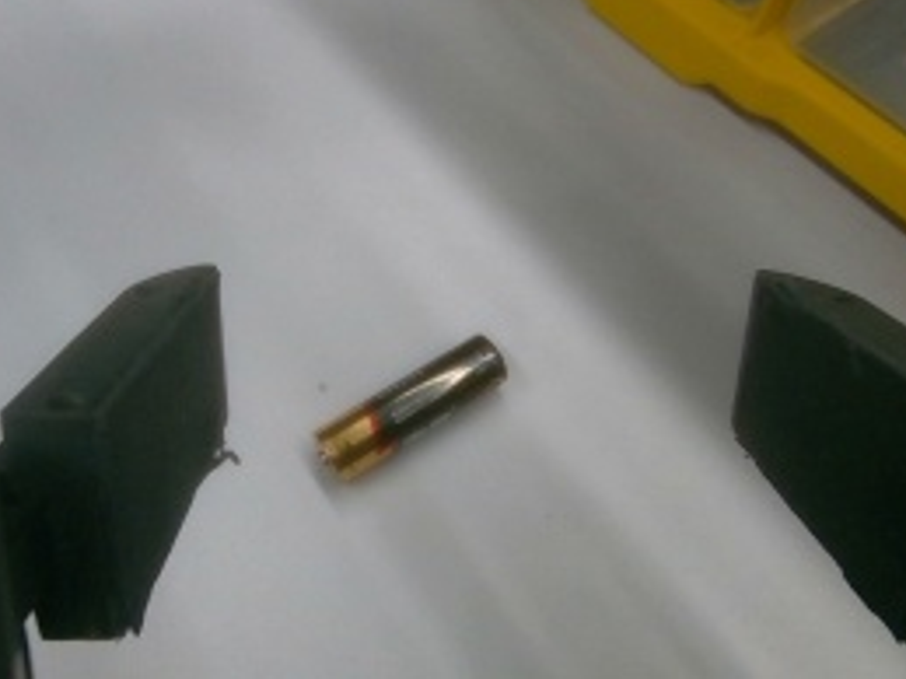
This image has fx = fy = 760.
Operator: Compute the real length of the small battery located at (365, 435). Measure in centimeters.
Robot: roughly 5 centimetres
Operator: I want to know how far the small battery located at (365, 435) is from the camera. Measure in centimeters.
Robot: roughly 18 centimetres
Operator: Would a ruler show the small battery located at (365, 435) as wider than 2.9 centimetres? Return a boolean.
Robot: false
